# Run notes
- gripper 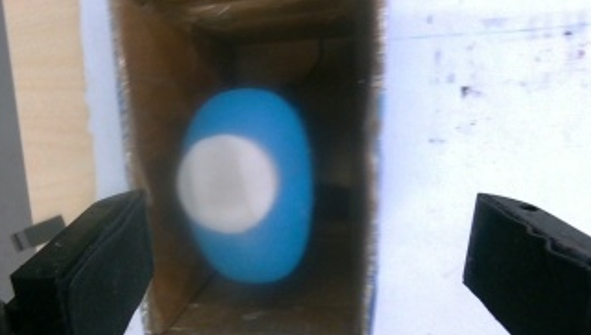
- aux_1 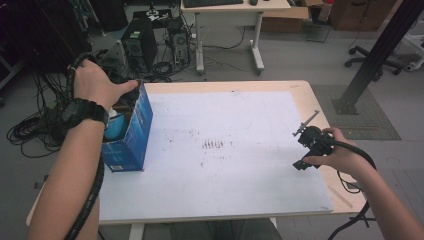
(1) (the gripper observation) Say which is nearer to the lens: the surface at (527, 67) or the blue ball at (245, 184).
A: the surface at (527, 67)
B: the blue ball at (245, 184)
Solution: B
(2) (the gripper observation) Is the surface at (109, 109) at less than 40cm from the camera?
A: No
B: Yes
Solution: B
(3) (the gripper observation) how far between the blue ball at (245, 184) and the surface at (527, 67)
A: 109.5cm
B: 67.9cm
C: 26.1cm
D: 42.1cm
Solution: C
